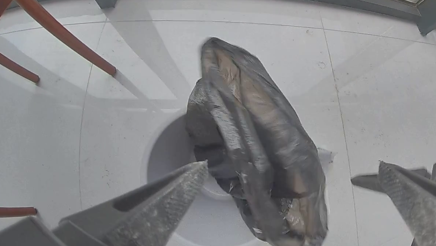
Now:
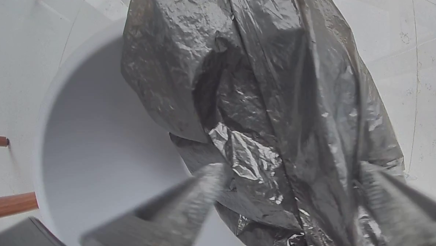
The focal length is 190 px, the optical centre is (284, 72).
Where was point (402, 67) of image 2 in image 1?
[323, 86]
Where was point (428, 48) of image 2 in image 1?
[342, 66]
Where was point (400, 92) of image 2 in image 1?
[325, 103]
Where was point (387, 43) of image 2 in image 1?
[309, 73]
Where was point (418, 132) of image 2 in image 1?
[347, 126]
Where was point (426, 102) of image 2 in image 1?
[348, 104]
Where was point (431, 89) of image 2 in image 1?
[350, 94]
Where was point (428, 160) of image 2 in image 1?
[362, 143]
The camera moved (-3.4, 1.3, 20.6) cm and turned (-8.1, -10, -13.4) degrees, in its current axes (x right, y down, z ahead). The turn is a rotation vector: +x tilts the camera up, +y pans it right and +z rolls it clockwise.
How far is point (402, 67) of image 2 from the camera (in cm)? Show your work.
In image 1: (323, 86)
Lens distortion: too large to triangulate
Depth by eye ≈ 38.4 cm
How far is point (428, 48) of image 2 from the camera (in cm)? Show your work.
In image 1: (342, 66)
Lens distortion: too large to triangulate
Depth by eye ≈ 41.1 cm
